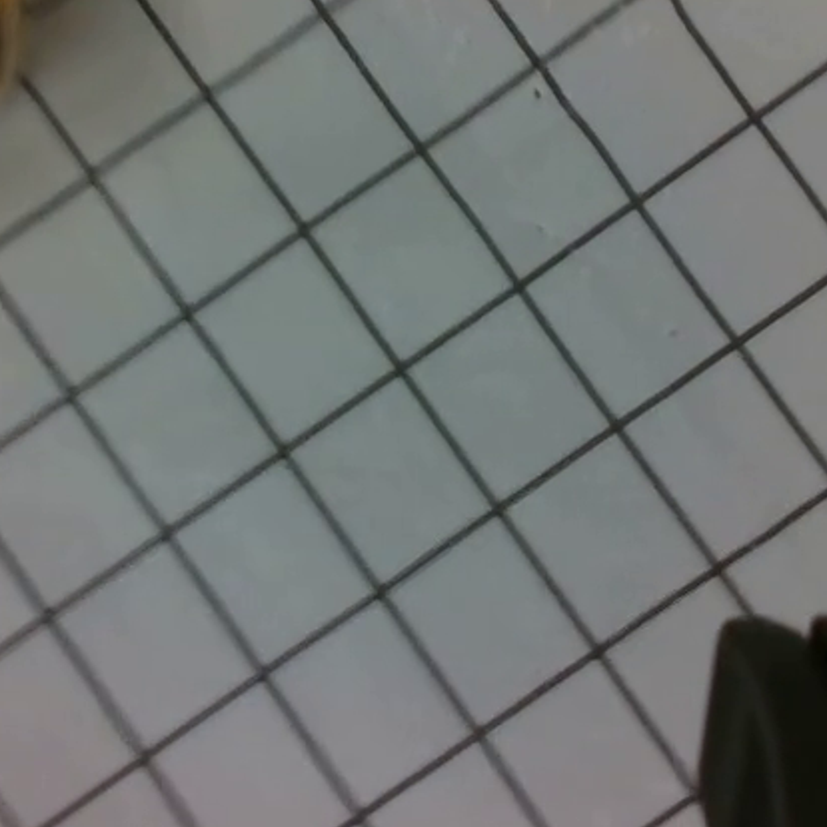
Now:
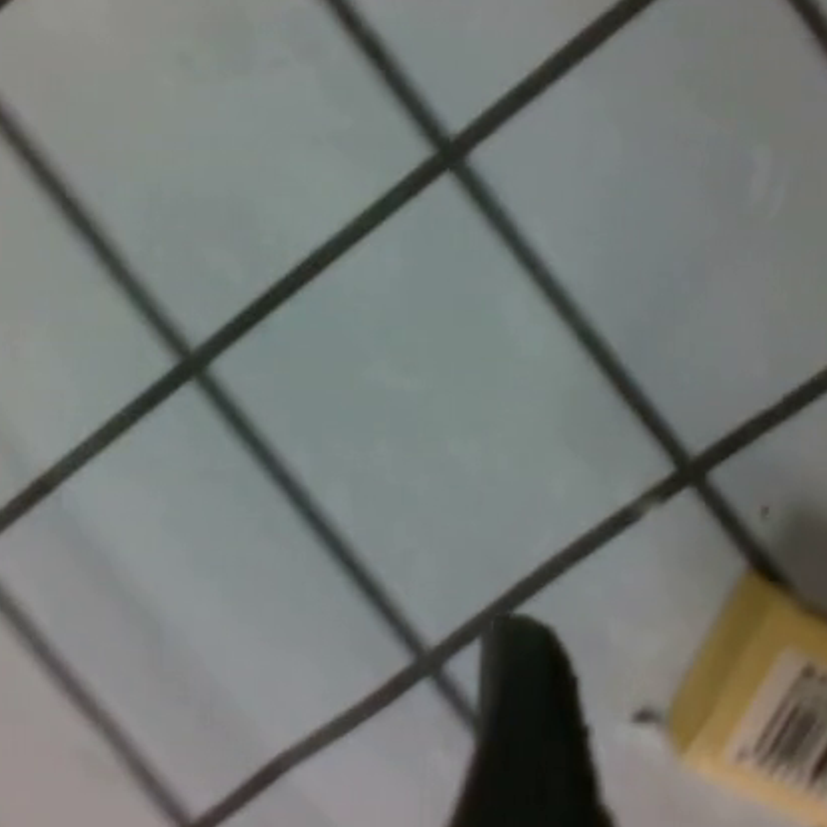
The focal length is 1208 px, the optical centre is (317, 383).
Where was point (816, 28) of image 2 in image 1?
out of view
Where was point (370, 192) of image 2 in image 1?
out of view
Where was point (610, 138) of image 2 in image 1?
out of view
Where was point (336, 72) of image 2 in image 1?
out of view
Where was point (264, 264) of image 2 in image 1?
out of view
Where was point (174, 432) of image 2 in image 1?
out of view
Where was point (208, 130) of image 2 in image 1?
out of view
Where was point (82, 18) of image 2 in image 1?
out of view
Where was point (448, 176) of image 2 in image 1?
out of view
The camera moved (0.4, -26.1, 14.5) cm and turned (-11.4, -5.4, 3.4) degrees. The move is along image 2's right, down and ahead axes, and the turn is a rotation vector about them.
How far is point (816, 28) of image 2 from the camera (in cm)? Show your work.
Same point in image 1: out of view, so can't triangulate
Depth: about 17.0 cm
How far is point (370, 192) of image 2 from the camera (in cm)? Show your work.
Same point in image 1: out of view, so can't triangulate
Depth: about 18.1 cm
